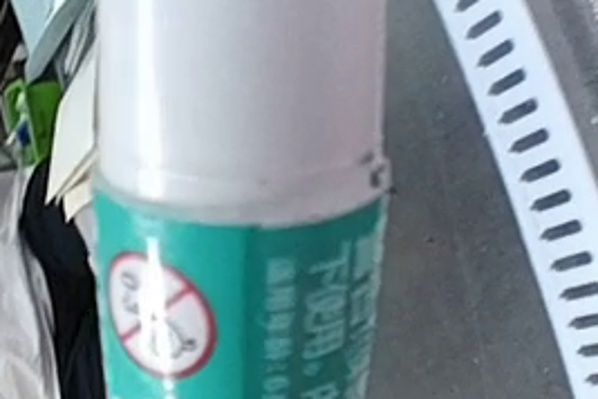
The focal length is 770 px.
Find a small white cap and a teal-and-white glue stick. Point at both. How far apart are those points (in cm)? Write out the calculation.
Small white cap: pixel (240, 57), depth ≈ 4.7 cm
Teal-and-white glue stick: pixel (240, 196), depth ≈ 4.8 cm
Gap across the image ≈ 0.9 cm
Depth gap = 4.8 - 4.7 = 0.1 cm
Straight-line distance = √(gap across the image² + depth gap²) = √(0.9² + 0.1²) = 0.9 cm
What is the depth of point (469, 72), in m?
0.271
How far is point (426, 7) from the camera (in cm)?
28.4
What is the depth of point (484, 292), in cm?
27.8
